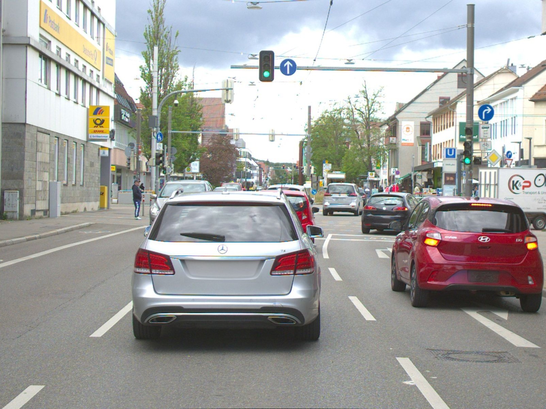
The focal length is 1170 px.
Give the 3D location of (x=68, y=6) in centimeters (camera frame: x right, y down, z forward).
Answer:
(-852, -820, 4872)

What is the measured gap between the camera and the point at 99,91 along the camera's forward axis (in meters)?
58.4

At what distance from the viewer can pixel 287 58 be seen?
3968 centimetres

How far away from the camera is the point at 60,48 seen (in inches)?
1855

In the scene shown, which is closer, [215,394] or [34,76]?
[215,394]

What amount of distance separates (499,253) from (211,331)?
214 inches

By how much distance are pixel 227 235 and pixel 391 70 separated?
30.1 m

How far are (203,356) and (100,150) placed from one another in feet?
158

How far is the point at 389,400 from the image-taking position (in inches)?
337

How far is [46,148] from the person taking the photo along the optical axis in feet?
146

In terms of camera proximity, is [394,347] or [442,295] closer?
[394,347]

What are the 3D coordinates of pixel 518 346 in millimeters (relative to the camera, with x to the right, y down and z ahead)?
(2515, 1439, 11966)

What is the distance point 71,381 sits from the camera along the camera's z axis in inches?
364

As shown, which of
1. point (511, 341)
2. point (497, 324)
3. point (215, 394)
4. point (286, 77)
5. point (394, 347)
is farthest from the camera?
point (286, 77)

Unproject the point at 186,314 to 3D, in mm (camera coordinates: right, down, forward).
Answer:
(-746, 945, 10138)

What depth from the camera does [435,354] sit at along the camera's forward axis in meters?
11.2

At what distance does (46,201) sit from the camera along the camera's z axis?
44.6 meters

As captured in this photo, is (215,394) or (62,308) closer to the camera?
(215,394)

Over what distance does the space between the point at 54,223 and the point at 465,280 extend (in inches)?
1062

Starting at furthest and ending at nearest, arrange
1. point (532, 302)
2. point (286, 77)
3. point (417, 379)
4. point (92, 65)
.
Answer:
point (92, 65) > point (286, 77) > point (532, 302) > point (417, 379)

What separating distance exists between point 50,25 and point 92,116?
1066 cm

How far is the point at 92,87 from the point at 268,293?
45784 millimetres

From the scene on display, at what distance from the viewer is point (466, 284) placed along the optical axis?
572 inches
